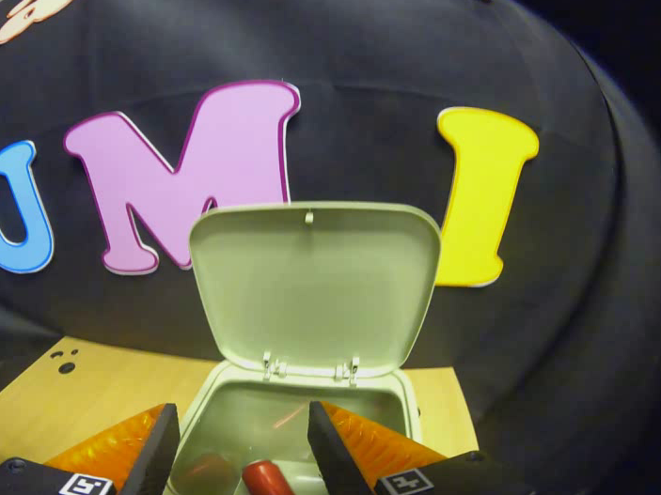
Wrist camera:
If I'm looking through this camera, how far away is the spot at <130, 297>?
46.2 cm
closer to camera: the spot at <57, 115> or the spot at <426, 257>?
The spot at <426, 257>
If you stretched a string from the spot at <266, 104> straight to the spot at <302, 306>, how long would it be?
26.0 cm
